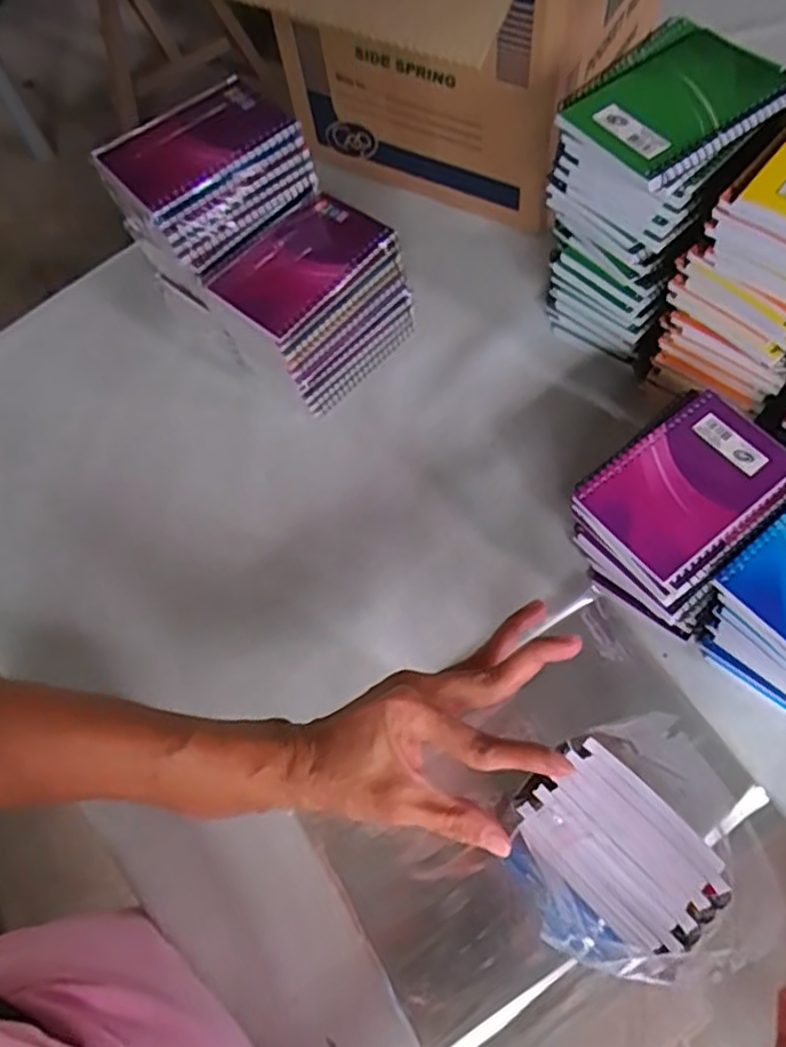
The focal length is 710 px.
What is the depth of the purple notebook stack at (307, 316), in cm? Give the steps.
Endpoints: (250, 358), (393, 230)
Physical size ≈ 16.0 cm
Size in the image = √((393 - 250)² + (358 - 230)²) = 192 px
Distance = focal length · physical size / size in the image = 710 · 16.0 / 192 = 59.2 cm
